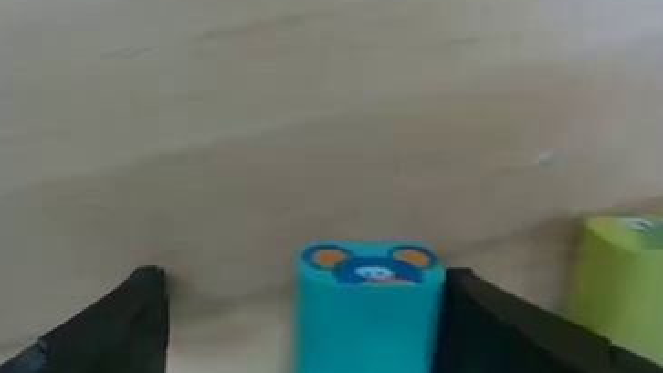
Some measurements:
> Which of the yellow-green block located at column 662, row 266 or the cyan-blue rectangular block located at column 369, row 284 does not have the other one to its left, from the camera's view?
the cyan-blue rectangular block
> In which direction, rightward or leftward from the camera, would a sideways sweep of the yellow-green block located at column 662, row 266 bring it into contact with the cyan-blue rectangular block located at column 369, row 284?
leftward
